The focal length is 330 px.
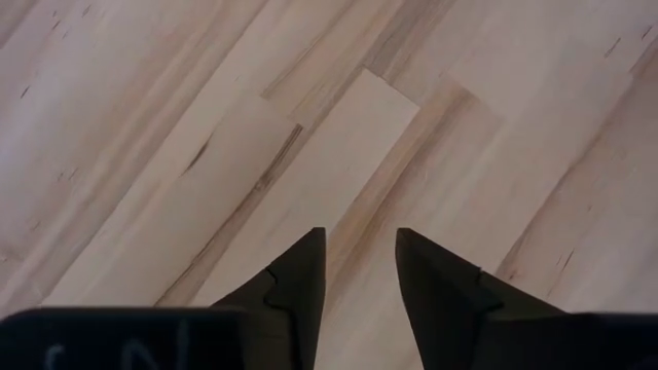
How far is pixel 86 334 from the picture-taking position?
0.114 feet

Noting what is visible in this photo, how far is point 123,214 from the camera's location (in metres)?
0.196

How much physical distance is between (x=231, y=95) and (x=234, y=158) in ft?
0.125

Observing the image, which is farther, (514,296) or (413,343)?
(413,343)

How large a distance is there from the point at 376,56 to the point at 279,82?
0.061 meters

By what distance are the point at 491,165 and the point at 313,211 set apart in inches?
4.35

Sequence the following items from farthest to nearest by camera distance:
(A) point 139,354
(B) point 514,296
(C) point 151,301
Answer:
(C) point 151,301 > (B) point 514,296 > (A) point 139,354

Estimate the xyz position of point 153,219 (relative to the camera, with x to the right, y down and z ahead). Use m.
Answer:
(-0.106, 0.018, 0.197)

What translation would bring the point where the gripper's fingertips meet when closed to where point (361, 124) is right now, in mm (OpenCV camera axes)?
(8, -57, 89)

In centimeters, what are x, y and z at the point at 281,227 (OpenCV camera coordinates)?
(-3.0, 2.3, 19.7)

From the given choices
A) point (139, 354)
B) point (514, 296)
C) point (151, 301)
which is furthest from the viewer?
point (151, 301)

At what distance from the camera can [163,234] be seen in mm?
196

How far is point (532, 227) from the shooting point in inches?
7.82

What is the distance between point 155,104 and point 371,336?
0.189m

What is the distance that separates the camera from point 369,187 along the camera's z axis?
19.8cm

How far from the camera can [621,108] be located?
0.200m

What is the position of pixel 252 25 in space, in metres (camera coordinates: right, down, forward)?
(-0.048, -0.098, 0.199)

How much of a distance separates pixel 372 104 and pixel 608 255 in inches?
6.65

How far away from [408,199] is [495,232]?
5.6 centimetres

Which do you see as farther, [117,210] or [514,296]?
[117,210]

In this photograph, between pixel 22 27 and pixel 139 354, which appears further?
pixel 22 27

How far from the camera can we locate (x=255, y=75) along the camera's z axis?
19.9 cm

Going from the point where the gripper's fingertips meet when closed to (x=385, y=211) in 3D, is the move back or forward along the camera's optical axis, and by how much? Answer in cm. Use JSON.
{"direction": "forward", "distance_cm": 8.9}

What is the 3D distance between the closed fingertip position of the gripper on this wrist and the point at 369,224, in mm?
89

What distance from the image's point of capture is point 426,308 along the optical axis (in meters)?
0.080

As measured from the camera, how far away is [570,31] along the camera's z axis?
20.1cm

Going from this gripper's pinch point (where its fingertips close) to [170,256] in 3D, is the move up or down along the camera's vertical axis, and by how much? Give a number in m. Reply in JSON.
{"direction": "down", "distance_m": 0.021}
